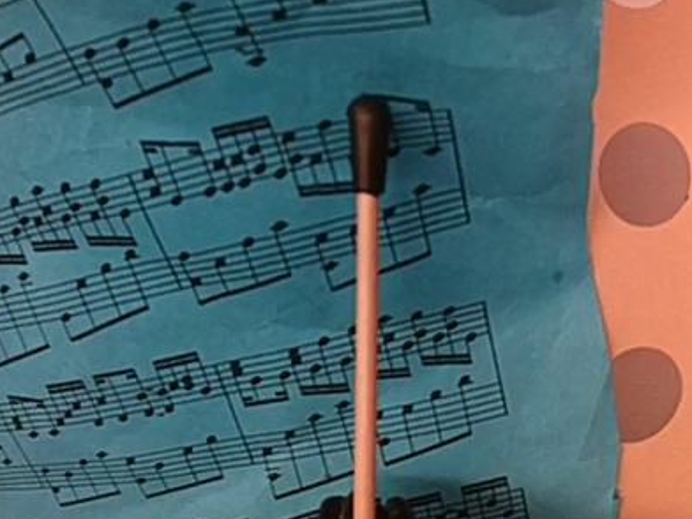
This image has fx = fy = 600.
[request] Estimate how far from the lens the thin page-holder rod at (364, 329) is. I need it in cm.
[reply] Approximately 8.4 cm
[request] Calculate the distance from the spot at pixel (572, 290) to the thin page-holder rod at (364, 329). I need it in cm.
[reply] Approximately 4.3 cm
[request] Estimate the true distance between the spot at pixel (113, 117) and the spot at pixel (228, 113). I need it in cm.
[reply] Approximately 1.9 cm
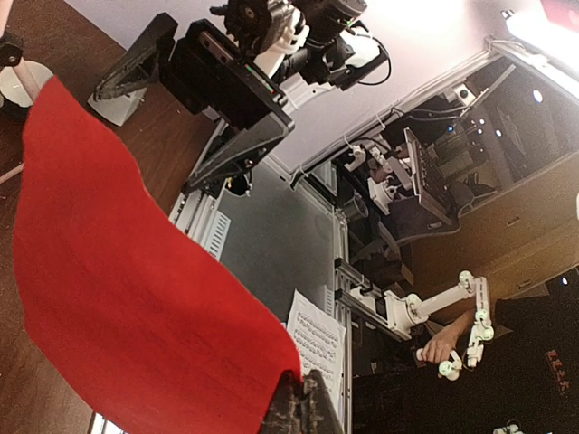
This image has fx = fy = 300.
[request] Estimate how far from the lens the spot at pixel (299, 186) is. I need it in cm.
[reply] Approximately 97.7 cm
[request] Calculate the distance from the spot at pixel (254, 277) to the spot at pixel (515, 134). I need it in cm.
[reply] Approximately 376.6 cm
[request] Estimate the true distance between the spot at pixel (299, 186) and the spot at pixel (156, 92). I need it in cm.
[reply] Approximately 52.4 cm
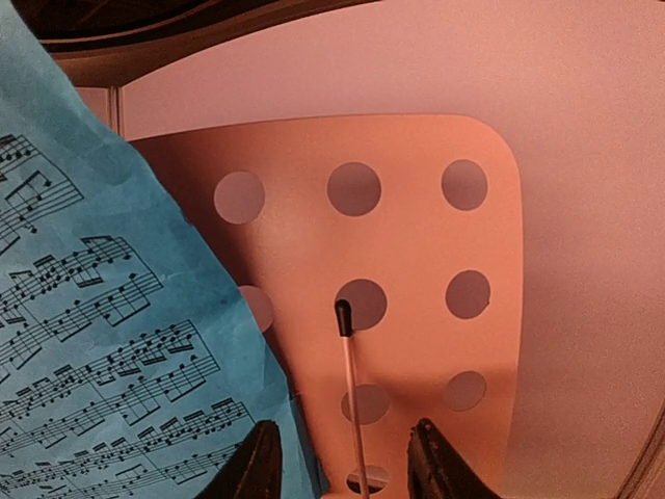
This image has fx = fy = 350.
[request] Estimate how far from the lens the spot at pixel (541, 136) is. I need it in cm.
[reply] Approximately 41.1 cm
[request] Calculate the distance from the spot at pixel (325, 141) to the spot at pixel (541, 136). I need it in cm.
[reply] Approximately 41.7 cm
[request] Estimate the true distance between the spot at pixel (618, 172) and the spot at pixel (387, 394). I need it in cm.
[reply] Approximately 47.8 cm
